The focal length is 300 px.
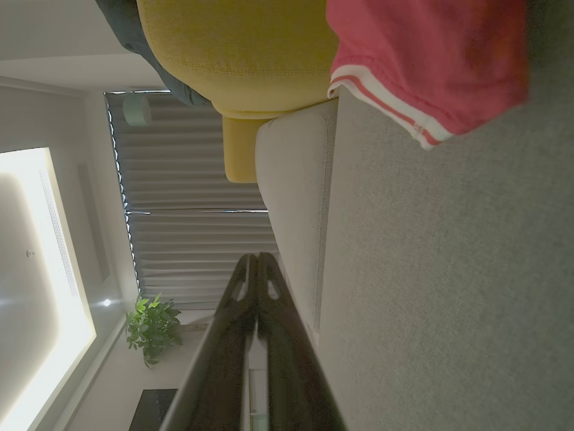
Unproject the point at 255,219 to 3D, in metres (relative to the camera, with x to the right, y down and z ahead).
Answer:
(-0.435, 0.055, 3.970)

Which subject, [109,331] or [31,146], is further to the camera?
[109,331]

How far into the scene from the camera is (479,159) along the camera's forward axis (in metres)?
0.157

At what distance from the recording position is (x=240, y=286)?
3.34 inches

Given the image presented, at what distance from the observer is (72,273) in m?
2.889

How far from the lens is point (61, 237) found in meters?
2.784

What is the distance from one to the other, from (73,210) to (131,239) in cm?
88.3

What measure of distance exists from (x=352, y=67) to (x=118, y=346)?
430.2 cm

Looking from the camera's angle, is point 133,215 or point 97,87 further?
point 133,215

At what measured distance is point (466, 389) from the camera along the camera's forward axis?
16.1 cm

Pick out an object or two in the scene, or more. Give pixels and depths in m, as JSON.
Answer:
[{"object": "green potted plant", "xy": [151, 326], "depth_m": 3.260}]

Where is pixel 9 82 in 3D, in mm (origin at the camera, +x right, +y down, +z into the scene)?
(-2120, -1032, 2065)

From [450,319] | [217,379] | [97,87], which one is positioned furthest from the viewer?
[97,87]

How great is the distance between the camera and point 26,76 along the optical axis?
2.027 meters

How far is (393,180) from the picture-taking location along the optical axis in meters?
0.233

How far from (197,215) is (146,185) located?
74.3cm

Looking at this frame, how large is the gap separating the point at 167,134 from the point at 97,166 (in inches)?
37.57

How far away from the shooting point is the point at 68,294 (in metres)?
2.920
